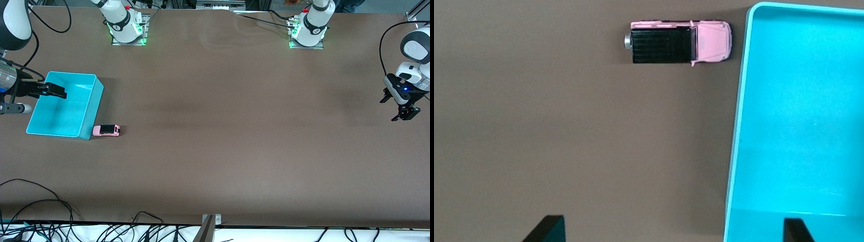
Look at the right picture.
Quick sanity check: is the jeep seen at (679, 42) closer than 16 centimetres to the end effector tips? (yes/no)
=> no
